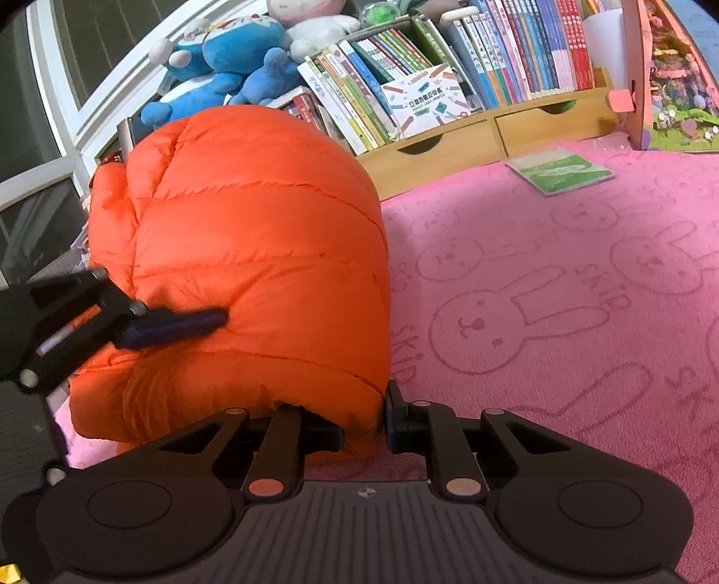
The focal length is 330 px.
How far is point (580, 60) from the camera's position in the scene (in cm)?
35.7

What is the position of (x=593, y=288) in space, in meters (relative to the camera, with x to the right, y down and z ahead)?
(0.133, -0.012, 0.164)

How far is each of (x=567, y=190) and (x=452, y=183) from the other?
0.194m

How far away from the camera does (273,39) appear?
0.417 metres

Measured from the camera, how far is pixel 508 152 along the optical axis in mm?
440

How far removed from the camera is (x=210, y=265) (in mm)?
157

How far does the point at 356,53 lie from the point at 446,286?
466mm

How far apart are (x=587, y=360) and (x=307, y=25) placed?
655 millimetres

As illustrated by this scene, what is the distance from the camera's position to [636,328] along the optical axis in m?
0.126

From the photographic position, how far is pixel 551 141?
0.413 m

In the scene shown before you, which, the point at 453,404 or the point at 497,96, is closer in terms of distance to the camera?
the point at 453,404

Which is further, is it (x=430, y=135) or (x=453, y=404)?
(x=430, y=135)

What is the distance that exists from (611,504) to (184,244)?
7.75 inches

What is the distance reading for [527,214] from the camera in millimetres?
278

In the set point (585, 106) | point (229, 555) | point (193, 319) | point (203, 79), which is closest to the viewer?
point (229, 555)

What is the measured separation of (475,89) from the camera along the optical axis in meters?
0.435

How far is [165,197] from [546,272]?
245 millimetres

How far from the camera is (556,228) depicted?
0.772ft

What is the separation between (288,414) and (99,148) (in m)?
1.041

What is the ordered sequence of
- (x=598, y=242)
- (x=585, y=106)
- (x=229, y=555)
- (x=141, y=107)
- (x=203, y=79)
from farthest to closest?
(x=141, y=107)
(x=203, y=79)
(x=585, y=106)
(x=598, y=242)
(x=229, y=555)

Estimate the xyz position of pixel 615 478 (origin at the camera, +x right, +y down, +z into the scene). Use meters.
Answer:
(0.052, 0.036, 0.049)

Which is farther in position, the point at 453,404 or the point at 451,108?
the point at 451,108

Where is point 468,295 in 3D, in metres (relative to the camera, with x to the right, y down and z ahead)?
(0.067, -0.009, 0.216)
